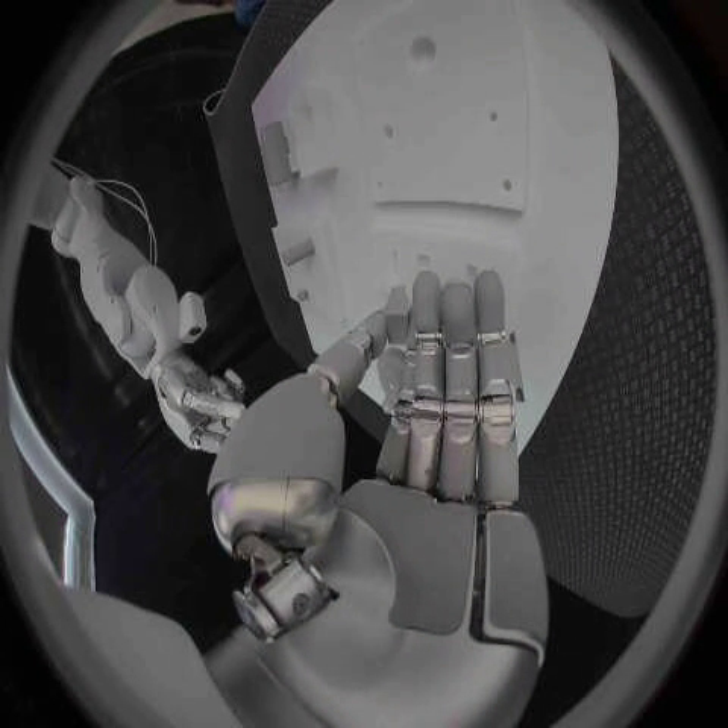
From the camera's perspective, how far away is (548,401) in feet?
0.393

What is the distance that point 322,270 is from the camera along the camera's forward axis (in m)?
0.233

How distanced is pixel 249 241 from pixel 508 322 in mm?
551

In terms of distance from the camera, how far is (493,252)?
0.104 metres

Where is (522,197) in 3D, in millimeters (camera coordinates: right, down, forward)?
(82, -70, 77)

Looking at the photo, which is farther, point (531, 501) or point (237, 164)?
point (237, 164)

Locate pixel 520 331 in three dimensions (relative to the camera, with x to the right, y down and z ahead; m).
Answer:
(0.106, -0.018, 0.118)

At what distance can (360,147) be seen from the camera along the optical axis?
13.0 cm

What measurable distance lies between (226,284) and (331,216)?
1189 millimetres

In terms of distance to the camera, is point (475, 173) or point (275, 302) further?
point (275, 302)

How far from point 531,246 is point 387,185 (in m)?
0.103

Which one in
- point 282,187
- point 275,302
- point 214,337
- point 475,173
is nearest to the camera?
point 475,173

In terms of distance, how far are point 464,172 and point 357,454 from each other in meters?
0.731

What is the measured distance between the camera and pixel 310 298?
28.9 centimetres

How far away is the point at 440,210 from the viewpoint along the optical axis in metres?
0.120

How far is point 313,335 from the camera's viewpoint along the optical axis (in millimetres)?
388

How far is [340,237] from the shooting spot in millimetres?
199

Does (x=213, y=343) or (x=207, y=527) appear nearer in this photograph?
(x=207, y=527)

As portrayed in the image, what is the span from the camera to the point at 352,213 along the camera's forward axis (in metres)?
0.173

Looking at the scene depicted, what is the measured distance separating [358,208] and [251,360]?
1.357m

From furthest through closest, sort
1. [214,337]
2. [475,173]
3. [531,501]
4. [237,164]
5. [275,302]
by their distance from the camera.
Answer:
[214,337] → [275,302] → [237,164] → [531,501] → [475,173]

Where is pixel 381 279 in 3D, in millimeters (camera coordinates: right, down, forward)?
(13, -62, 184)

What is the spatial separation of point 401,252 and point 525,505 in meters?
0.270
